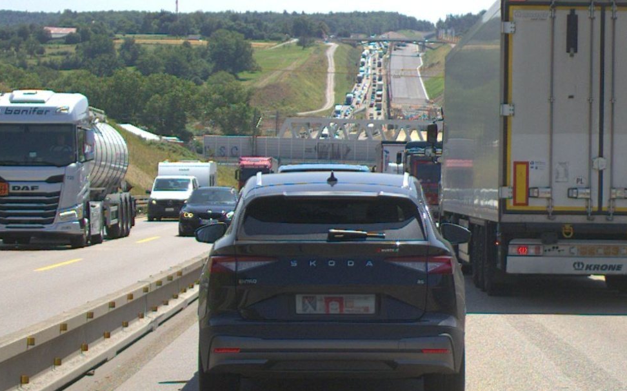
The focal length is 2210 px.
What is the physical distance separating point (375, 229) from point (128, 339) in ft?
18.4

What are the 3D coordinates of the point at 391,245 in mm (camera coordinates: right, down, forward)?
(491, 311, 13968)

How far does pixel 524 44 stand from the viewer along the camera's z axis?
27.5 meters

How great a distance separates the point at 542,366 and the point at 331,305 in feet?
17.0

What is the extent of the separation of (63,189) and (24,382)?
124 ft

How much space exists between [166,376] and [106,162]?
35.1m

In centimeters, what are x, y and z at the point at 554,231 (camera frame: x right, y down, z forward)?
(303, 45, 2773)

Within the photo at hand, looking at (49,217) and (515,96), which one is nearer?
(515,96)

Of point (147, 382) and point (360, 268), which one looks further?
point (147, 382)

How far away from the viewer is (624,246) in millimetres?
27801

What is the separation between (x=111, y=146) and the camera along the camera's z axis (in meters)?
52.6

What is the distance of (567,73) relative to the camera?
90.9ft

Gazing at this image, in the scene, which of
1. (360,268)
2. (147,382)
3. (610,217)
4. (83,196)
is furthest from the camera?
(83,196)

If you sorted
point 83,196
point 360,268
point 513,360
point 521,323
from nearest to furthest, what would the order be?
point 360,268 → point 513,360 → point 521,323 → point 83,196

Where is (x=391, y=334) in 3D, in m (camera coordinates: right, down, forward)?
(0.49, 0.87, 13.89)

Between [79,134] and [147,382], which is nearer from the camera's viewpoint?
[147,382]

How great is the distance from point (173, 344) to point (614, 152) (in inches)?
343

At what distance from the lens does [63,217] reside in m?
52.0

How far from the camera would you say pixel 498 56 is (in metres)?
32.4

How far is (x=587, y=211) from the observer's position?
2768cm

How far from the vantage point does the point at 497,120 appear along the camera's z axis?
33.0 meters

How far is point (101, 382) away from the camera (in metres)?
17.0

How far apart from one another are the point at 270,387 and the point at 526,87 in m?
13.6
